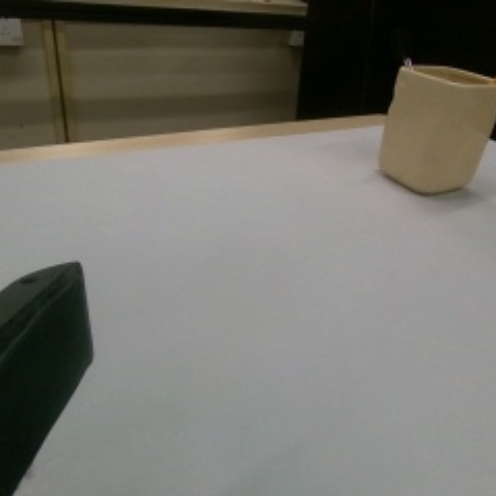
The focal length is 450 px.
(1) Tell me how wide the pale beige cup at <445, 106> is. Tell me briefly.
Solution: Best guess: 10.0cm.
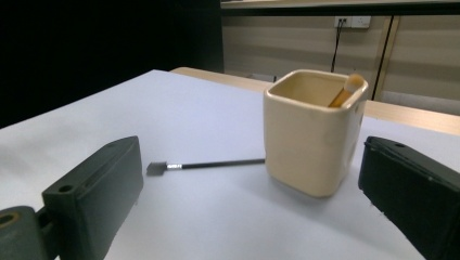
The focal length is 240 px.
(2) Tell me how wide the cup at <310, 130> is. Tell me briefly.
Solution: Best guess: 9.2cm.
